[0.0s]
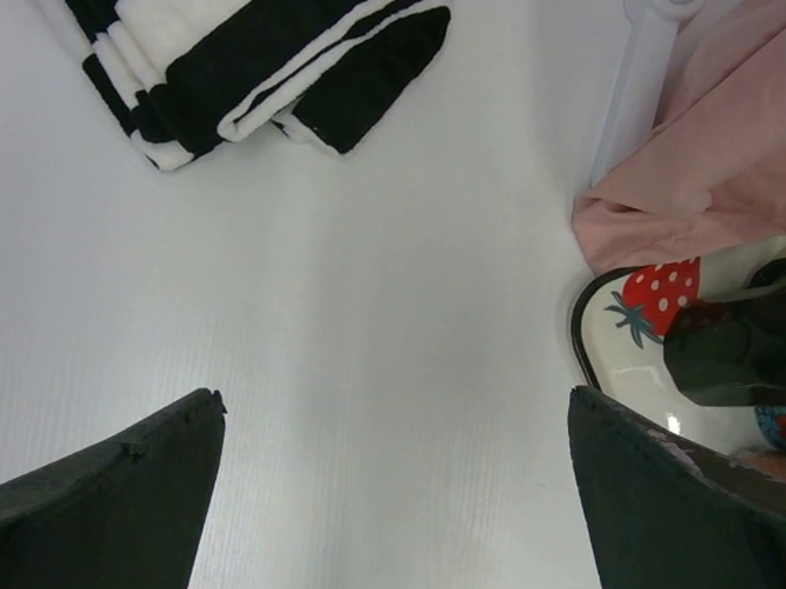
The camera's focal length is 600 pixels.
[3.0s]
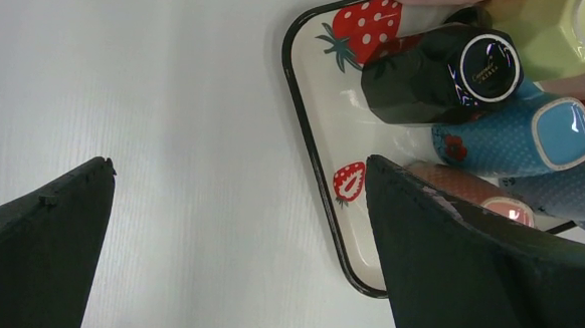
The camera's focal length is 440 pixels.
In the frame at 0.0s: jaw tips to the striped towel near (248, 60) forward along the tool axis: 269 mm
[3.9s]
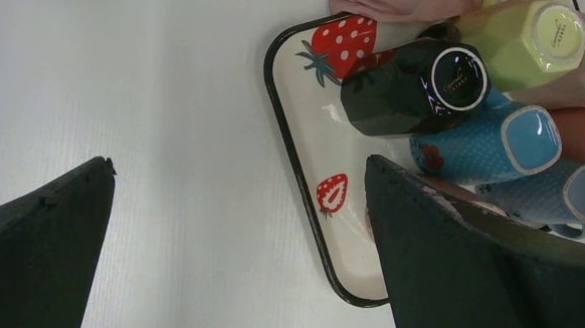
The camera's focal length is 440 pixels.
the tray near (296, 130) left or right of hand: right
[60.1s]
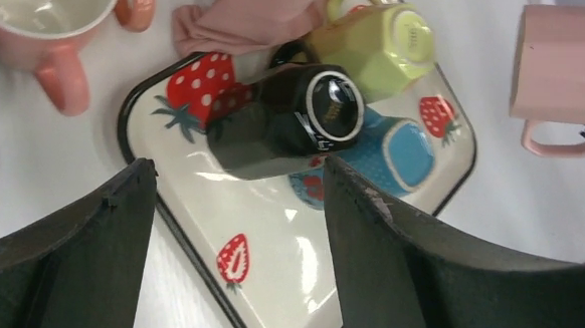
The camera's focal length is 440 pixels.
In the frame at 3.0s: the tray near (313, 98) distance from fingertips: 250 mm
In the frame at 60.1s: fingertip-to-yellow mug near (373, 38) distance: 214 mm
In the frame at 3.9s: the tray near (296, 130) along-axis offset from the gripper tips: 159 mm
